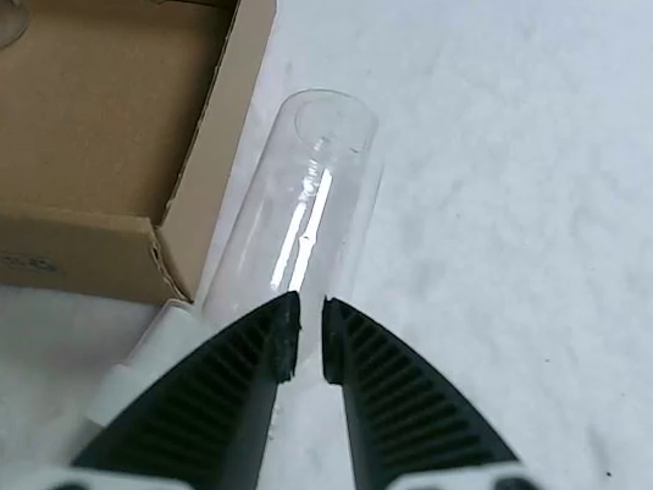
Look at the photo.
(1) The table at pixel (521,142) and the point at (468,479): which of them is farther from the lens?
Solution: table at pixel (521,142)
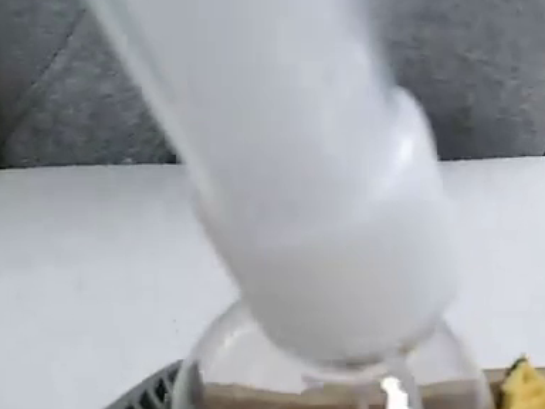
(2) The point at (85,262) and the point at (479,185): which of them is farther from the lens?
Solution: point at (479,185)
